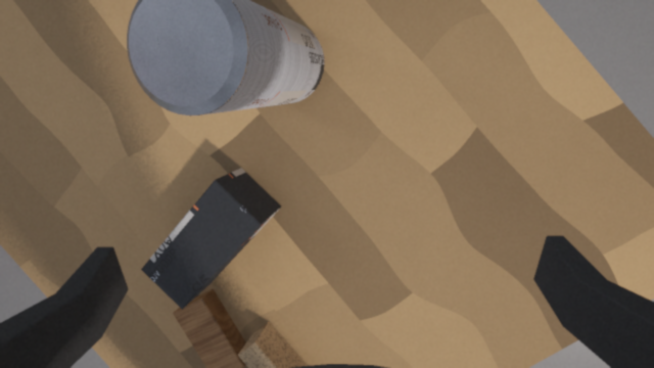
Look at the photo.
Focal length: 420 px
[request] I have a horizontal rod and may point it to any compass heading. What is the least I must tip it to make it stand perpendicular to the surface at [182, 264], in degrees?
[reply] 90
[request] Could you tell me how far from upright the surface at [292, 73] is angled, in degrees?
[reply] 0
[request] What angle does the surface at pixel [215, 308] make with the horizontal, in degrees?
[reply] 89
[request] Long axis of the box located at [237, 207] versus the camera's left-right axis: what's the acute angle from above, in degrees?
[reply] 48
